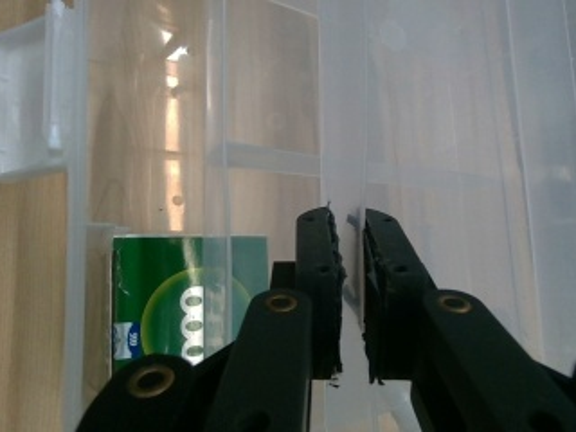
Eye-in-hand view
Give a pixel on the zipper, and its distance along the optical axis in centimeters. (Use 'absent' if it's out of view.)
absent

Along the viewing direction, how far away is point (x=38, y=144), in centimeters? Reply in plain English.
The depth is 16.9 cm.

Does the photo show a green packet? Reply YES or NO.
YES.

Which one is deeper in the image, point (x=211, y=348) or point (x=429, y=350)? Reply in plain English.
Farther: point (x=211, y=348)

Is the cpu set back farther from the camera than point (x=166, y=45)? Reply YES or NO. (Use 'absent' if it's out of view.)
absent

